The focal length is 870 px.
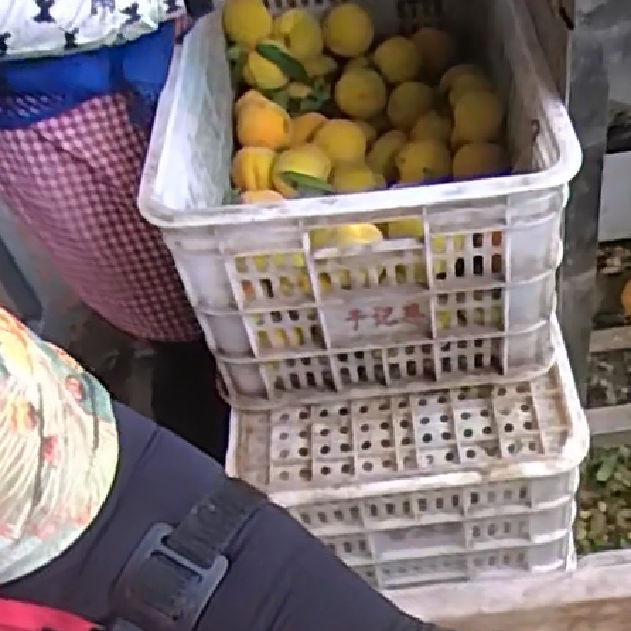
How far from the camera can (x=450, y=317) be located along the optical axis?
2.718 feet

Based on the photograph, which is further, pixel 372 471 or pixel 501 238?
pixel 372 471

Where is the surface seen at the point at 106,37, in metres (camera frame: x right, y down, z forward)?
(-0.162, -0.217, 0.684)

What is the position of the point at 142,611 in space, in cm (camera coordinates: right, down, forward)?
(-6.7, 11.5, 35.7)

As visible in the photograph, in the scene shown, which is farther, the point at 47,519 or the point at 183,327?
the point at 183,327

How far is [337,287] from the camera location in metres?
0.786

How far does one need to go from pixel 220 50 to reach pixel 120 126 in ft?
0.542

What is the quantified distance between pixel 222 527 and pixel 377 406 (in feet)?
1.786

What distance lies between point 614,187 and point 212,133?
421 millimetres

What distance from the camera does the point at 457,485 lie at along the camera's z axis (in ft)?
2.793

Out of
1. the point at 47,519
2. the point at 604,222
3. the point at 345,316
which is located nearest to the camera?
the point at 47,519

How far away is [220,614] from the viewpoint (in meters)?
0.348

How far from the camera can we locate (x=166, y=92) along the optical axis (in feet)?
2.638

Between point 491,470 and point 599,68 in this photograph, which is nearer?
point 599,68

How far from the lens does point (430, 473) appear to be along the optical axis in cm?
84.6

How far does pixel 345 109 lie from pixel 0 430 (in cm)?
84.2

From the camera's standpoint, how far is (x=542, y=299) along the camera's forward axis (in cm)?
80.8

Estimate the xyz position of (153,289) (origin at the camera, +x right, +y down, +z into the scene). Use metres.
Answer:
(-0.180, -0.030, 0.997)

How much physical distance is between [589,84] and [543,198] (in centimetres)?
12.0

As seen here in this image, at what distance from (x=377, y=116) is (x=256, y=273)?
41.1cm

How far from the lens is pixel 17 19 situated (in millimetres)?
645

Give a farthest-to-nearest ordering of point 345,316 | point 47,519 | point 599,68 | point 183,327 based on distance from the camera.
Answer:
point 183,327 > point 345,316 > point 599,68 > point 47,519

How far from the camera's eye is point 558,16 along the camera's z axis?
0.707m
